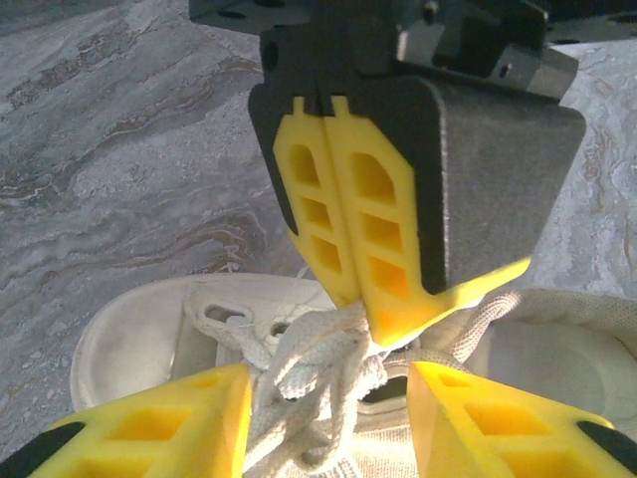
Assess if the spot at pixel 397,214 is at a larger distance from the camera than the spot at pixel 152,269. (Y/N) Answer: N
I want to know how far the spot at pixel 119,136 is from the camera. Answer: 11.0 inches
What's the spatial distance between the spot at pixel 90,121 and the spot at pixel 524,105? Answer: 12.1 inches
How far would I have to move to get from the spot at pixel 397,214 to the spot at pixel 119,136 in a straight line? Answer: 10.7 inches
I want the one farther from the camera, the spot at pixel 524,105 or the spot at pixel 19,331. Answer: the spot at pixel 19,331
